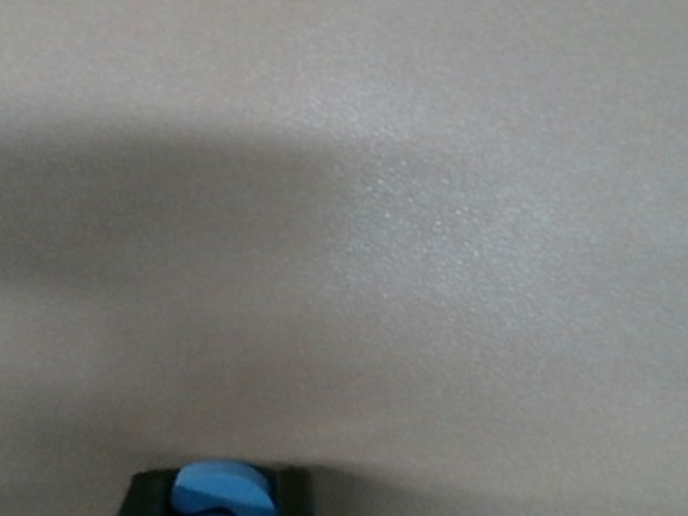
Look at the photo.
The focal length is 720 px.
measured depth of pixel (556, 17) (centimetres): 15.8
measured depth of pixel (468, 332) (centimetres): 16.0
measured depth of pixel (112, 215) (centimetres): 14.9
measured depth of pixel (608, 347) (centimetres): 16.4
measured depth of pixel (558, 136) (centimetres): 16.0
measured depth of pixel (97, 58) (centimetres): 14.6
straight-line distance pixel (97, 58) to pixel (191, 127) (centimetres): 2.4
